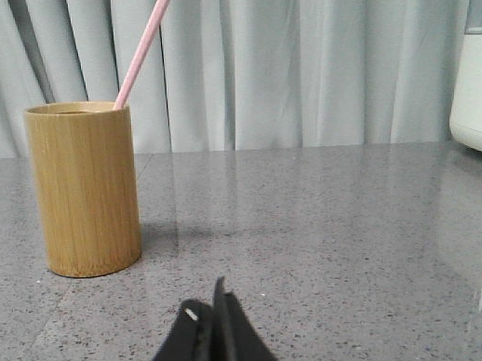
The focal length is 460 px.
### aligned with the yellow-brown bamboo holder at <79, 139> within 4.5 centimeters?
no

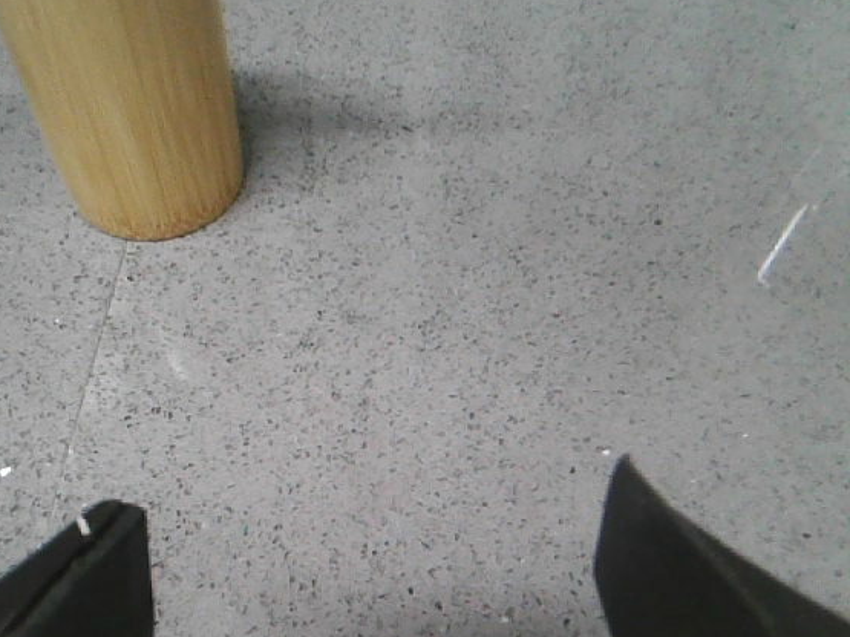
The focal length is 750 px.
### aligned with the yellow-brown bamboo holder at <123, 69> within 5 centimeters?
no

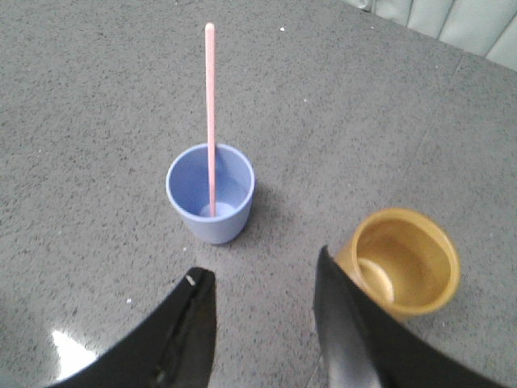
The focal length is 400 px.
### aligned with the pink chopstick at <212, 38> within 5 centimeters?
no

